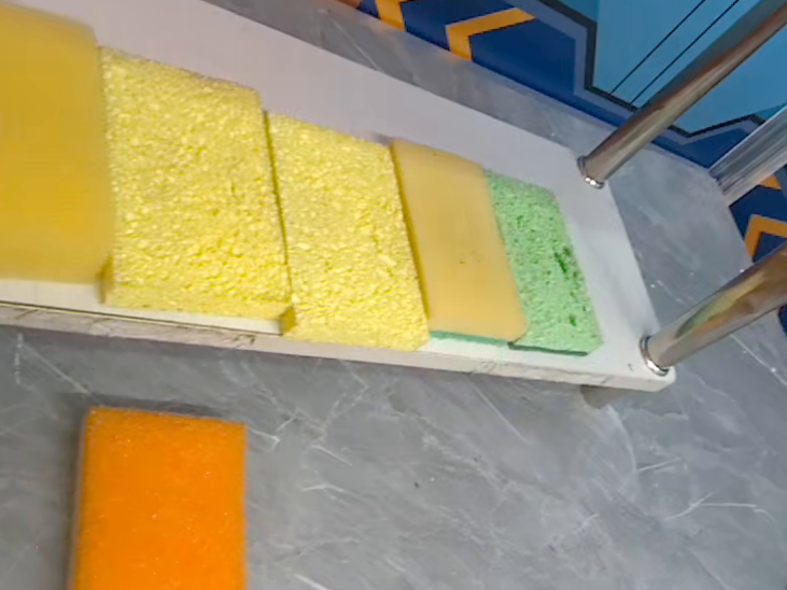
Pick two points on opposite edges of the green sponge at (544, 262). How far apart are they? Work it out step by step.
Real size ≈ 11.6 cm
Opposite edges: (532, 184), (558, 352)
Apparent size = √((558 - 532)² + (352 - 184)²) = 170 px
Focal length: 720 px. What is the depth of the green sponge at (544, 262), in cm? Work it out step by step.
Distance from the camera = focal length · real size / apparent size = 720 · 11.6 / 170 = 49.1 cm
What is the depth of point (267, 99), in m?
0.404
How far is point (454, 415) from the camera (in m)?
0.471
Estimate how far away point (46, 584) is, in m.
0.292
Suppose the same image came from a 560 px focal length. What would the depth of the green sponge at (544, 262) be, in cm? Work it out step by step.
Distance from the camera = focal length · real size / apparent size = 560 · 11.6 / 170 = 38.2 cm
